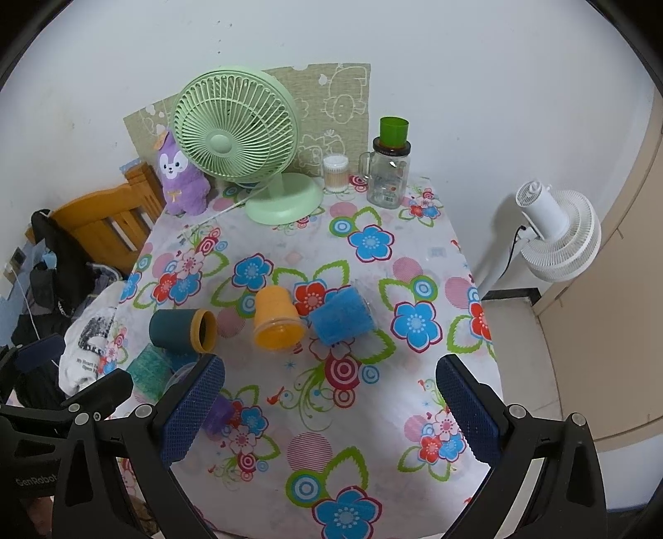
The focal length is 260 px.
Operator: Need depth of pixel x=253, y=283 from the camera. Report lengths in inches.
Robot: It's 16.8in away.
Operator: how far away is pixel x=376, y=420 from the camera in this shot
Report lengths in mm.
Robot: Close to 296mm.
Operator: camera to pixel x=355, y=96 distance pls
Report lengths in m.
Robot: The depth is 0.433m.
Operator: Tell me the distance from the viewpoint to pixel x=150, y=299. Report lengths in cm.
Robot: Pixel x=150, y=299 sits about 42.1cm away.
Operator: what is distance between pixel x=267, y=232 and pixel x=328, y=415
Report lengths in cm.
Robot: I'd say 35.9cm.
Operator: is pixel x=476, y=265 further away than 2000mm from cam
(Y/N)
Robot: N
